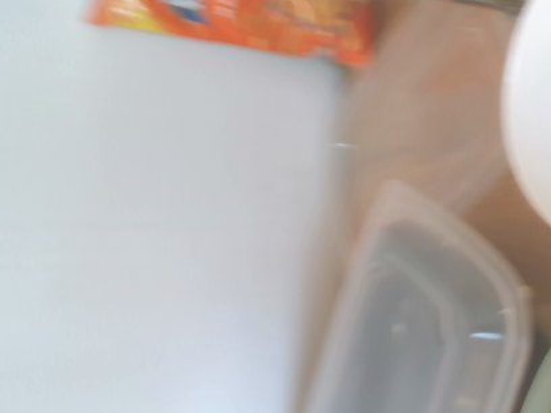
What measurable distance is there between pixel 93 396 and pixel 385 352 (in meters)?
0.167

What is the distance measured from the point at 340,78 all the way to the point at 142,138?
6.14 inches

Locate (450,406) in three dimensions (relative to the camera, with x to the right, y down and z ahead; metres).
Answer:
(0.085, 0.097, 0.398)

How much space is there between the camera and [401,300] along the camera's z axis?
1.409 ft

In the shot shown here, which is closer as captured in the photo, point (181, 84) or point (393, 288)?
point (393, 288)

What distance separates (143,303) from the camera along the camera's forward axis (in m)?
0.501

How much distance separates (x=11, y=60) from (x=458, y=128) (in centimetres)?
26.8

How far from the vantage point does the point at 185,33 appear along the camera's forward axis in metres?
0.541

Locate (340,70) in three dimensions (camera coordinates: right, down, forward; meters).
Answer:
(0.048, -0.099, 0.592)

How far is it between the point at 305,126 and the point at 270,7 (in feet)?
0.280

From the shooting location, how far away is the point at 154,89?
0.532 metres

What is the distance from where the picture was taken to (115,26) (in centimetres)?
53.1

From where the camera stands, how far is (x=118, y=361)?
48.8 centimetres

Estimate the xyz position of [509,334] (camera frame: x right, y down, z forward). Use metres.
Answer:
(0.106, 0.058, 0.369)

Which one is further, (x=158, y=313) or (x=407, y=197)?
(x=158, y=313)

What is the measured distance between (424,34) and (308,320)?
0.200 m

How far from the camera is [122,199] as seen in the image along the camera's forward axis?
1.669 ft

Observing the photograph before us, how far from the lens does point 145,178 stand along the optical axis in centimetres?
51.7

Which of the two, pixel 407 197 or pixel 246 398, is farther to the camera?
pixel 246 398

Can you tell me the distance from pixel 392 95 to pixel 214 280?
0.543 ft

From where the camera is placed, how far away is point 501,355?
373 mm
